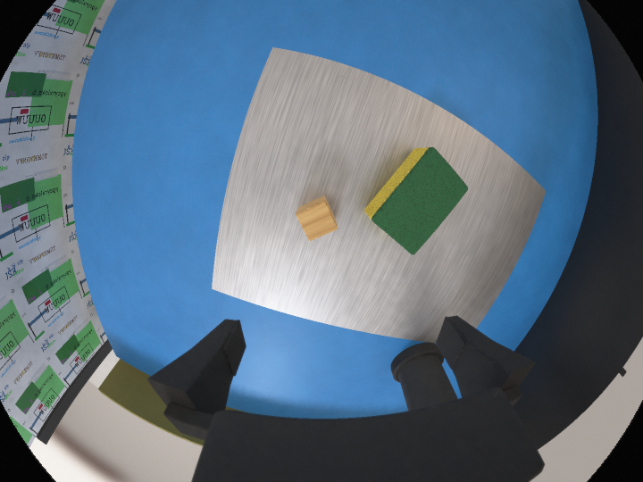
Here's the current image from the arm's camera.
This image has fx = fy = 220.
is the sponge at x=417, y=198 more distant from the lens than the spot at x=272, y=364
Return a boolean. false
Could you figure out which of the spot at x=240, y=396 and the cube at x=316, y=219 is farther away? the spot at x=240, y=396
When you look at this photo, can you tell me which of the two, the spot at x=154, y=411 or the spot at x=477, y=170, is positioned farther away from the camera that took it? the spot at x=154, y=411
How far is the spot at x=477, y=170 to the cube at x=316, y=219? ~7.7 inches
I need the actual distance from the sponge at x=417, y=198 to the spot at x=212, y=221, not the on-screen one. ~8.3 inches
